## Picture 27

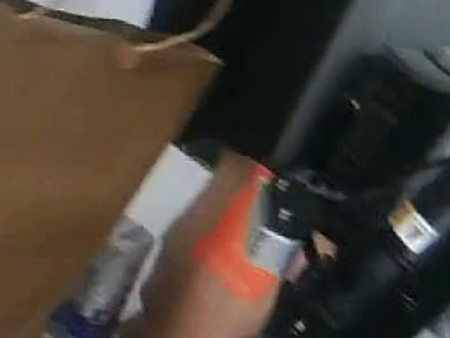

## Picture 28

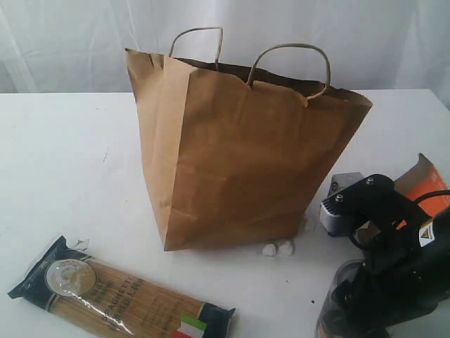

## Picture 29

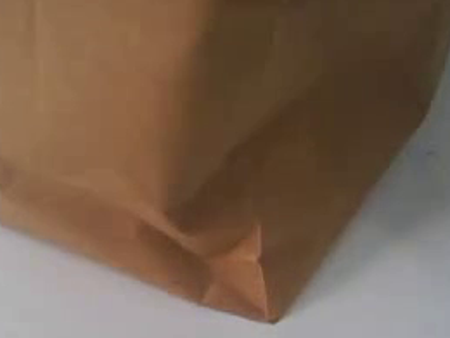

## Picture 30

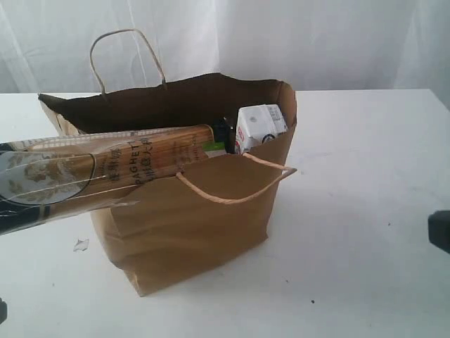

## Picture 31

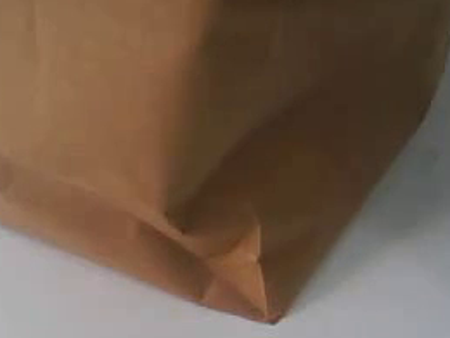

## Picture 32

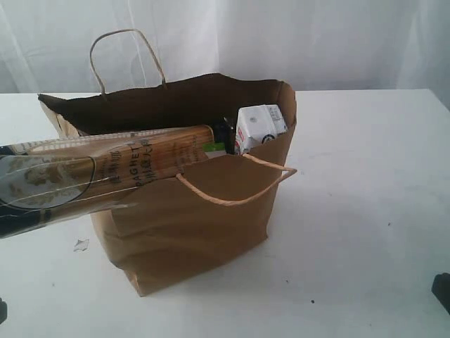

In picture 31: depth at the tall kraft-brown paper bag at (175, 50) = 21 centimetres
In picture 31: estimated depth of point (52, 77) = 23 centimetres
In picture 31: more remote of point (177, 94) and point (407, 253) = point (407, 253)
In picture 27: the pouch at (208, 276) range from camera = 61 centimetres
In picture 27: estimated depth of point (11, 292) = 45 centimetres
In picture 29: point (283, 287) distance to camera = 27 centimetres
